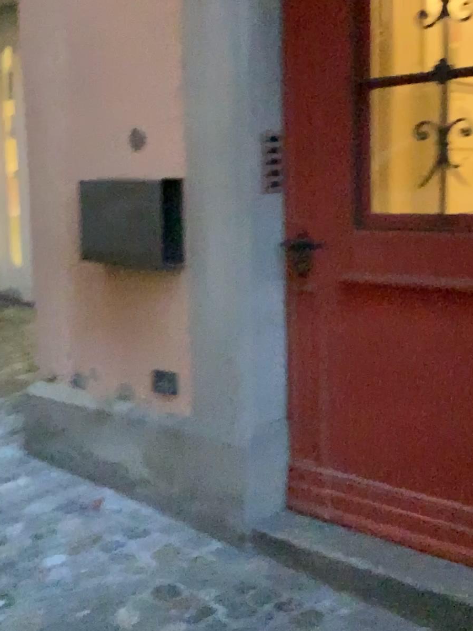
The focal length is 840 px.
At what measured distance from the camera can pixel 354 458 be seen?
2.60 m

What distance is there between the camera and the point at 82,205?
2862 mm

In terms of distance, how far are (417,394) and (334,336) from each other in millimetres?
323

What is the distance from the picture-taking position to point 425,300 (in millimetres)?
2365

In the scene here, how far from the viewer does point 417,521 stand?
2.46m

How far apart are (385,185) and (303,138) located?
1.23 meters

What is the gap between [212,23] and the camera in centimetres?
248

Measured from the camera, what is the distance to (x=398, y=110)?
371 centimetres

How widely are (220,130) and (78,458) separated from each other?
1348mm

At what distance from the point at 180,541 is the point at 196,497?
150 millimetres

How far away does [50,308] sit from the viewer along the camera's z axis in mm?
3189

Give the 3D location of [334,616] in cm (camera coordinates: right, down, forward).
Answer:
(26, 79, 227)

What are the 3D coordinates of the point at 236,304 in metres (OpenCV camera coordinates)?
(0.00, -0.04, 2.58)

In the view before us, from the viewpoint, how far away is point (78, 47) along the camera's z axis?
291 cm

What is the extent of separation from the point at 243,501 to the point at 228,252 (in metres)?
0.77

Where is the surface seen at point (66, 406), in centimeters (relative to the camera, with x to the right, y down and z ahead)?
(-63, 34, 316)

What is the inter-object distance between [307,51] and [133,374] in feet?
4.07

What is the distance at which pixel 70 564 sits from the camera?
8.22ft
